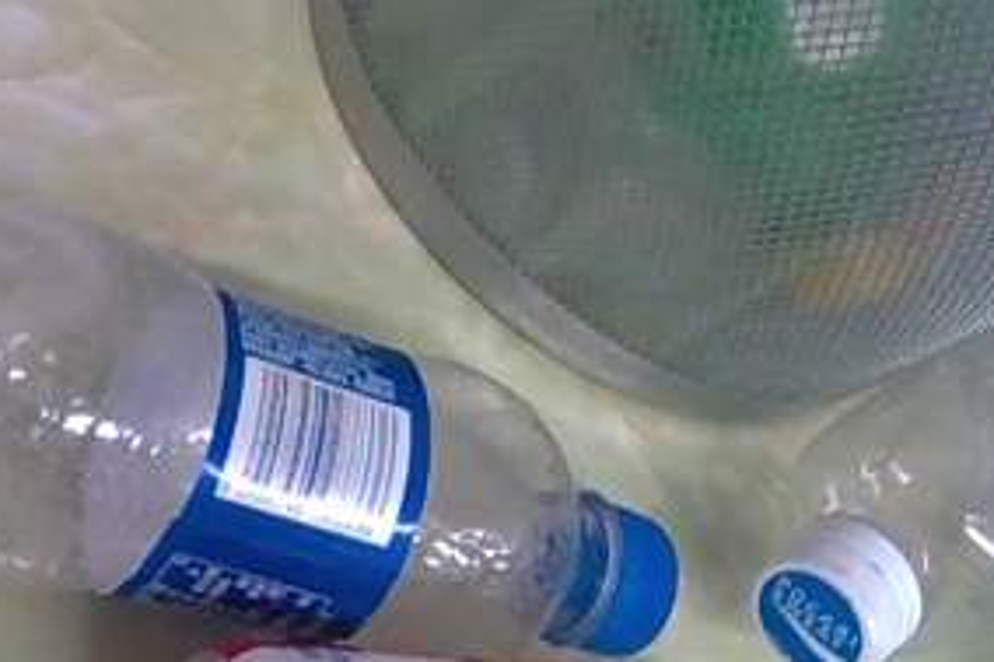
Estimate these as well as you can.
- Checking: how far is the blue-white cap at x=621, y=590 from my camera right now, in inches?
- approx. 10.6 in
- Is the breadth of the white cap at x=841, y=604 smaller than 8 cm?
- yes
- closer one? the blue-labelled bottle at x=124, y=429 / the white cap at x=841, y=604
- the blue-labelled bottle
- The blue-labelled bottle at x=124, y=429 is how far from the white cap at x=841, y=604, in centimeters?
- approx. 16.7 cm
